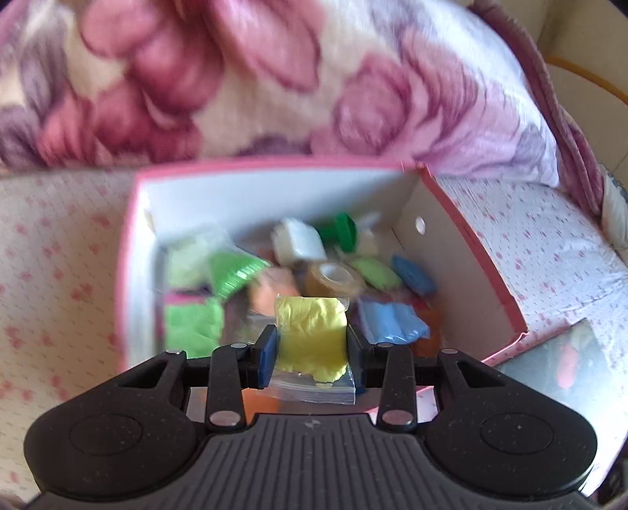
Distance of the yellow clay bag near (309, 334) relative to the point at (195, 366)? Answer: 6.4 cm.
Distance of the point at (252, 44) relative to the open pink box near (476, 251)? Answer: 31.8 cm.
Distance of the point at (485, 298) relative to the point at (237, 63)? Answer: 35.6 cm.
